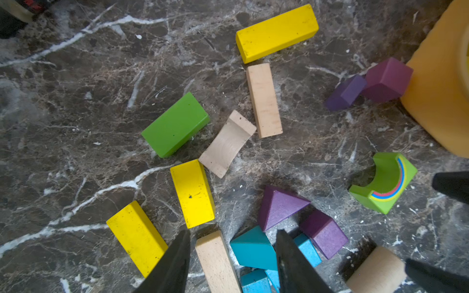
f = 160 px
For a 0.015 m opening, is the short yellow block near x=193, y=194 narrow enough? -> Nope
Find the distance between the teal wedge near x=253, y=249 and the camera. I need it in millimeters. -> 164 mm
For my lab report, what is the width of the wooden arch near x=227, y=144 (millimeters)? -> 29 mm
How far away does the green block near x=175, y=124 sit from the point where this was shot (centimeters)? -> 15.8 cm
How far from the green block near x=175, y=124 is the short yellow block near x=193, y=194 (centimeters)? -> 6.6 cm
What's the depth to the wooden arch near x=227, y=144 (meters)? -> 0.180 m
